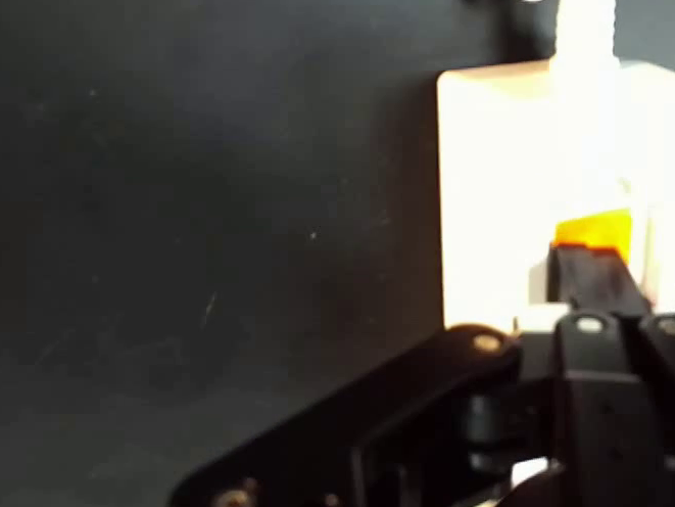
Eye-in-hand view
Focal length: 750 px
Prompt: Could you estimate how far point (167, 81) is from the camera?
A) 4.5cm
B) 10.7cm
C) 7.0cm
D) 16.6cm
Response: D)

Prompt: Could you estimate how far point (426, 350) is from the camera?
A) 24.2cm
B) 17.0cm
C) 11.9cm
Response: C)

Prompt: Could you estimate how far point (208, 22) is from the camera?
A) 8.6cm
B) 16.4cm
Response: B)

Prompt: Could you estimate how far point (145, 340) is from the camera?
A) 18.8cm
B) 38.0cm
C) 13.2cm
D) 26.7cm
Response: A)

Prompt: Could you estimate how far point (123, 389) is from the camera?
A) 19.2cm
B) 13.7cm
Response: A)

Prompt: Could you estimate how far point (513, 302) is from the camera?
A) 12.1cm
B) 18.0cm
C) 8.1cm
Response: B)

